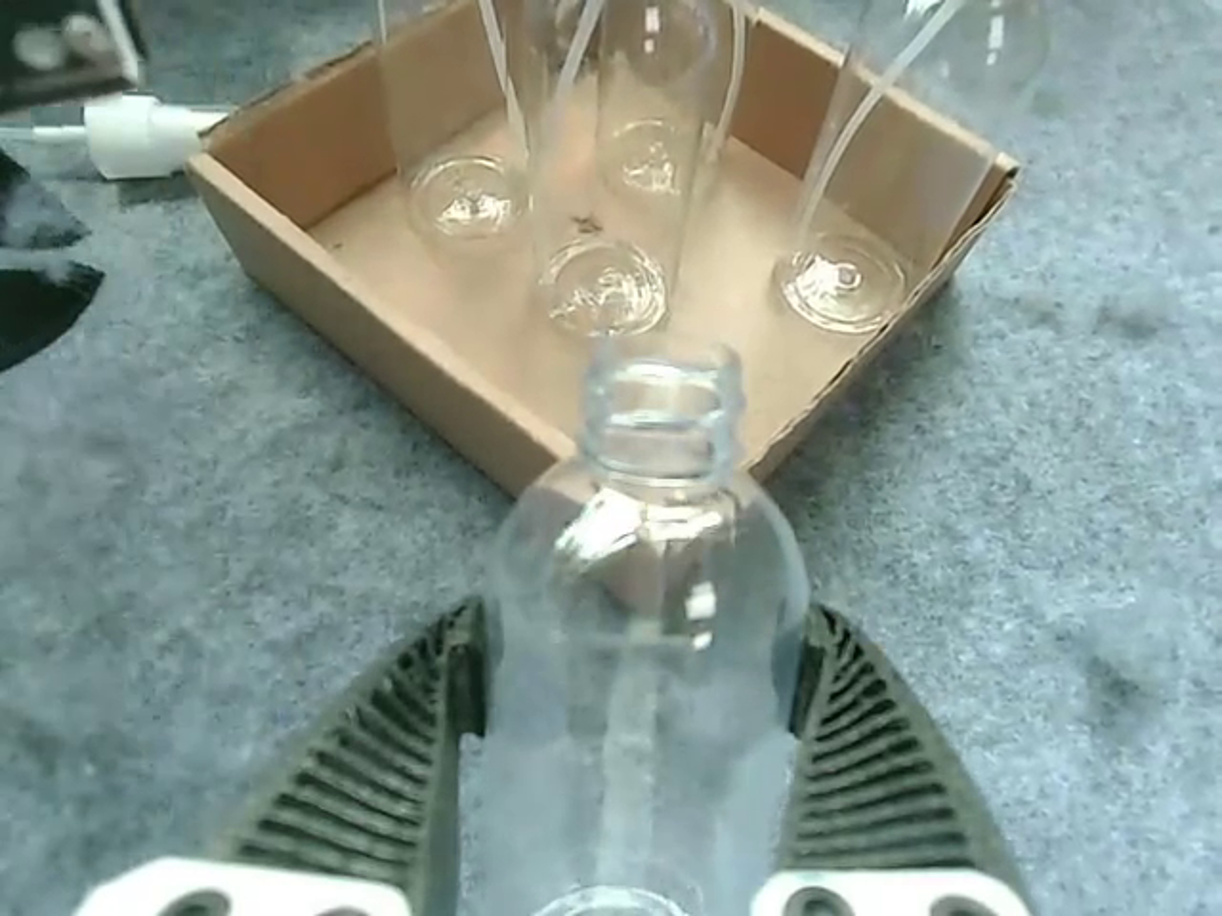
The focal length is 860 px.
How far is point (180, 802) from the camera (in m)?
0.178
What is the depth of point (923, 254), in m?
0.248
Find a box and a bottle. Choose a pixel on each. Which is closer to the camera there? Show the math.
Box: at (294, 176), depth ≈ 23.9 cm
Bottle: at (625, 802), depth ≈ 11.9 cm
Depths: 11.9 < 23.9
Answer: bottle
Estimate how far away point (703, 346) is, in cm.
24.5
